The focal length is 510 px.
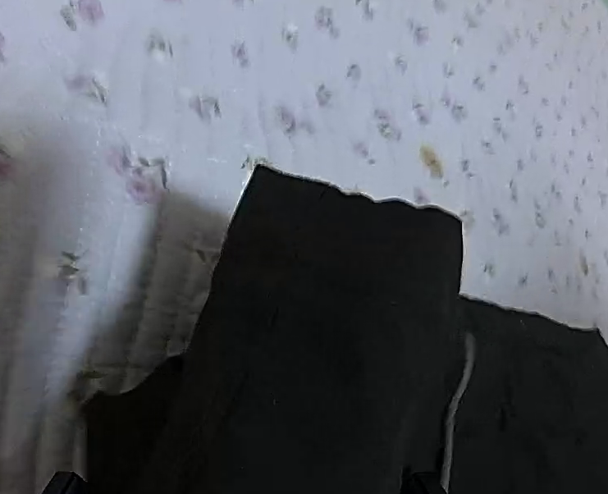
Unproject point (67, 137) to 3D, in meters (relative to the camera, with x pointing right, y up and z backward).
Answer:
(-0.069, 0.035, -0.138)

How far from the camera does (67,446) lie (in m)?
0.116

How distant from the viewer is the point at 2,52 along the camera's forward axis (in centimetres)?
13.1

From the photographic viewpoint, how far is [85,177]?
0.455ft

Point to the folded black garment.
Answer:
(310, 439)

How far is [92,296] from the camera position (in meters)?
0.131

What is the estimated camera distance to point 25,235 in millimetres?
123

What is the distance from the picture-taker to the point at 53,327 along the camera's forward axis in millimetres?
122

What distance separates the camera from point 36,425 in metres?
0.112

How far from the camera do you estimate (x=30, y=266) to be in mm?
122

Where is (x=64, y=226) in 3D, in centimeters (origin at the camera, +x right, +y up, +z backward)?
(-6.6, 0.8, -13.1)
